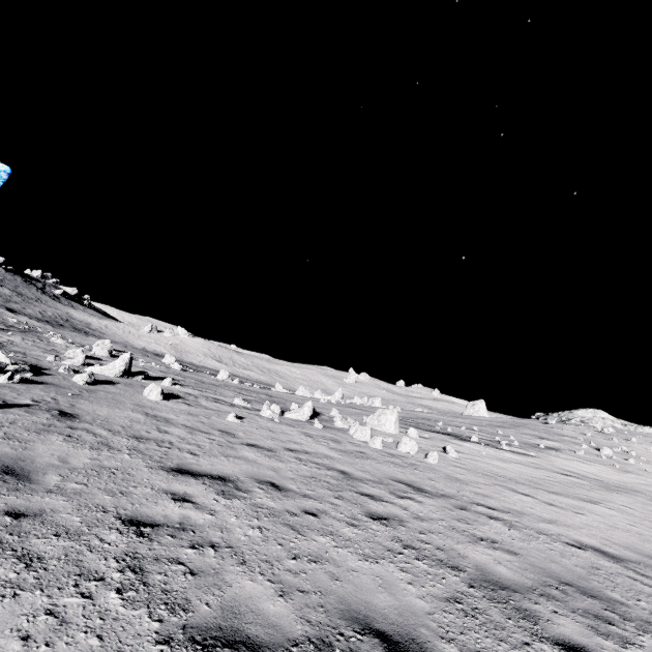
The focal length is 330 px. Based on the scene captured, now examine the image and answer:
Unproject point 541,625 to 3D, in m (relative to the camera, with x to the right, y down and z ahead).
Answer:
(2.78, 3.87, 4.23)

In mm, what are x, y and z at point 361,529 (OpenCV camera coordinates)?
(625, 3583, 5775)

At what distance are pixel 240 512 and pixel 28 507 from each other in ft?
9.07

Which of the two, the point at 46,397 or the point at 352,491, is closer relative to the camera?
the point at 352,491

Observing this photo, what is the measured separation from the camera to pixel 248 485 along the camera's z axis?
658 centimetres

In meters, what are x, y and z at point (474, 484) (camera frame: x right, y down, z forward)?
(4.67, 5.03, 10.37)

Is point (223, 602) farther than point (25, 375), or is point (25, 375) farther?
point (25, 375)

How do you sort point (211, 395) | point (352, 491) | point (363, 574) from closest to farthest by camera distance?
point (363, 574), point (352, 491), point (211, 395)

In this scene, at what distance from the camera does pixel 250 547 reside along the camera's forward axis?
14.7 ft

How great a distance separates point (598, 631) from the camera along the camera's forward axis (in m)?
4.36

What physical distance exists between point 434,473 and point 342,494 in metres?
4.84

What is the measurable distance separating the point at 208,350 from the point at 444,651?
8033cm

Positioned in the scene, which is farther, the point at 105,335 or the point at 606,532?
the point at 105,335

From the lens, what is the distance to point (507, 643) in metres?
3.77

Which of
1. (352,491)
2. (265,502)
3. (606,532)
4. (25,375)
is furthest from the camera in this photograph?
(25,375)

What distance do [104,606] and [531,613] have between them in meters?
5.18

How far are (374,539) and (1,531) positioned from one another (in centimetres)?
493

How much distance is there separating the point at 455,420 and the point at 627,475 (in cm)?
1103

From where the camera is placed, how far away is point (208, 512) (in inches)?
203

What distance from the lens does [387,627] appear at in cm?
358

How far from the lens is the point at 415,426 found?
19.9 metres

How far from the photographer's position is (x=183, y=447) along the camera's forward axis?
808 cm

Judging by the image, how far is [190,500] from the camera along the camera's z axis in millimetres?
5445
